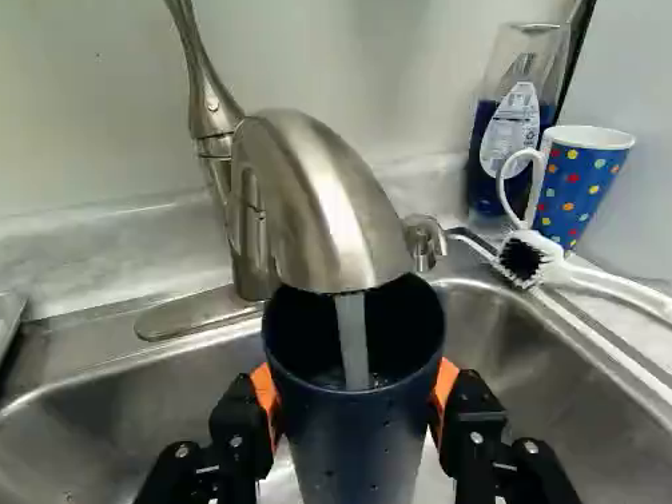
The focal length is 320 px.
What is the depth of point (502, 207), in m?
0.443
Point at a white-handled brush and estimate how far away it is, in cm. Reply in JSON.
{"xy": [643, 296], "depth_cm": 33.9}
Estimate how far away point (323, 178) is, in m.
0.117
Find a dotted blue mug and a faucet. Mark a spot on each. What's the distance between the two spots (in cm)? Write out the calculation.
Dotted blue mug: at (580, 179), depth ≈ 34.5 cm
Faucet: at (314, 214), depth ≈ 11.3 cm
Offset in the image plane ≈ 27.6 cm
Depth offset = 34.5 − 11.3 = 23.2 cm
Total distance = √(offset in the image plane² + depth offset²) = √(27.6² + 23.2²) = 36.1 cm
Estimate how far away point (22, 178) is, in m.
0.308
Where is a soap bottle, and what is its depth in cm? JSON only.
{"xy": [512, 126], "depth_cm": 38.7}
